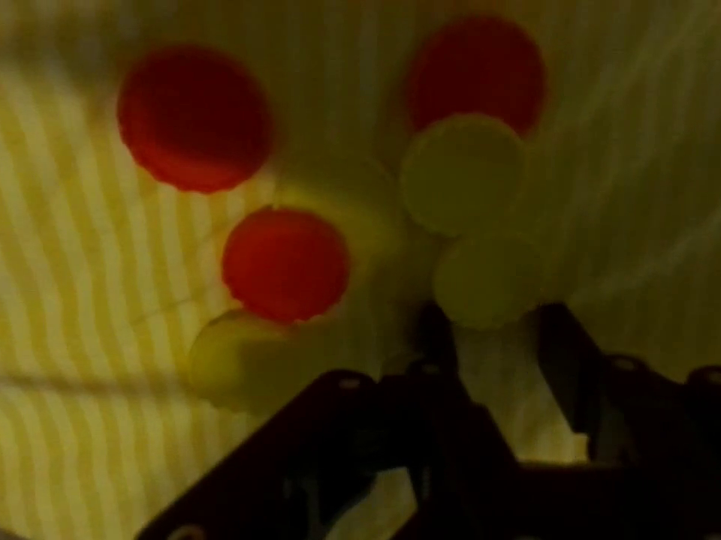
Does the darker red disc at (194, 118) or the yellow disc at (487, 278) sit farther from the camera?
The yellow disc is deeper.
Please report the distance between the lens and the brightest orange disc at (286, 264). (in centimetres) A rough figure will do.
That's 13 cm.
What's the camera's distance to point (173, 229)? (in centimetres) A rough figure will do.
I'd say 13 cm.
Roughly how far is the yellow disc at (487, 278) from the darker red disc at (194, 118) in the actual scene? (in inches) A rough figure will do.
approx 3 in
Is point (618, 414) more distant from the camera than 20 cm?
No
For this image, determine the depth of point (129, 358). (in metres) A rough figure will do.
Maybe 0.15 m.
